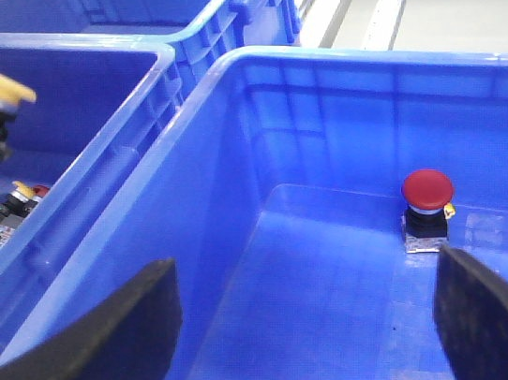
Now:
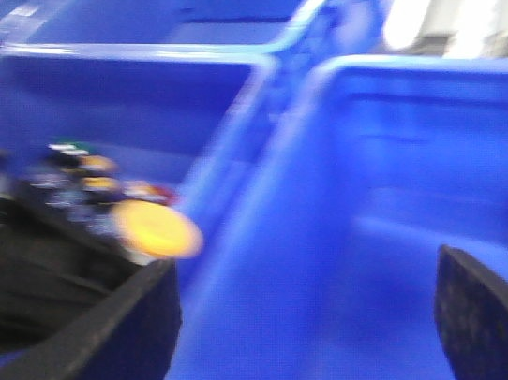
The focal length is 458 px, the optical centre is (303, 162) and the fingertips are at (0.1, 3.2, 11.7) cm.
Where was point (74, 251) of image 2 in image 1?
out of view
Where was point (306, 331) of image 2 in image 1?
[195, 329]
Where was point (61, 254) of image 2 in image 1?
out of view
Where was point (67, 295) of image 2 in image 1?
out of view
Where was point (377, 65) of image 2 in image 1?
[277, 55]
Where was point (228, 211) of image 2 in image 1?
[109, 202]
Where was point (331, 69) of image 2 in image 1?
[232, 58]
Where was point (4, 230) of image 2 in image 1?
out of view
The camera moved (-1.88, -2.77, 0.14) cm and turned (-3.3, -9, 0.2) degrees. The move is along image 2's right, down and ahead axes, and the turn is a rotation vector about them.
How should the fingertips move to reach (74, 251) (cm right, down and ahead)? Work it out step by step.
In image 1: out of view, so can't triangulate
Estimated depth ≈ 23.0 cm
Right of the camera = (x − centre x) × depth ÷ focal length = (74 − 303) × 23.0 ÷ 458 = -11.5 cm
Down from the camera = (y − centre y) × depth ÷ focal length = (251 − 162) × 23.0 ÷ 458 = 4.5 cm
From the fingertips = (right, down, depth) − fingertips = (-11.5, 4.5, 23.0) − (0.1, 3.2, 11.7) = (-11.6, 1.3, 11.3) cm
Between the fingers? no
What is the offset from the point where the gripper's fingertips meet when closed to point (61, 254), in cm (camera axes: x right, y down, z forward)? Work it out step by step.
In image 1: out of view, so can't triangulate
Estimated depth ≈ 22.8 cm
Right of the camera ≈ -11.9 cm
Down from the camera ≈ 4.5 cm
From the fingertips = (right, down, depth) − fingertips = (-11.9, 4.5, 22.8) − (0.1, 3.2, 11.7) = (-12.0, 1.3, 11.1) cm
Between the fingers? no
